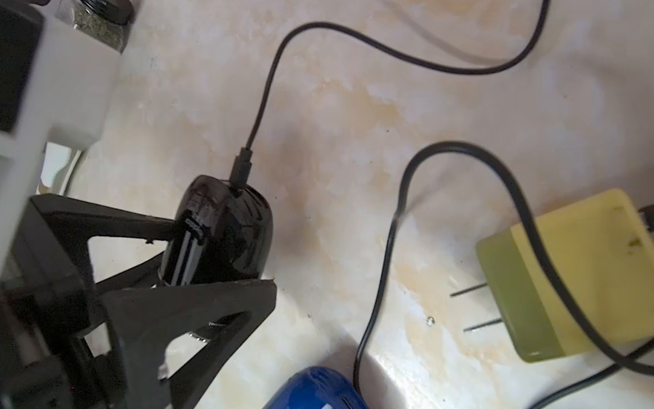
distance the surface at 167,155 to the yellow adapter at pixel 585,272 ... 27.1 cm
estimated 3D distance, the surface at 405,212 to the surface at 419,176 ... 1.6 cm
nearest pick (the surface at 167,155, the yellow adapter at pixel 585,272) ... the yellow adapter at pixel 585,272
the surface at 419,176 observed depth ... 17.7 cm
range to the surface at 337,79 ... 20.7 cm
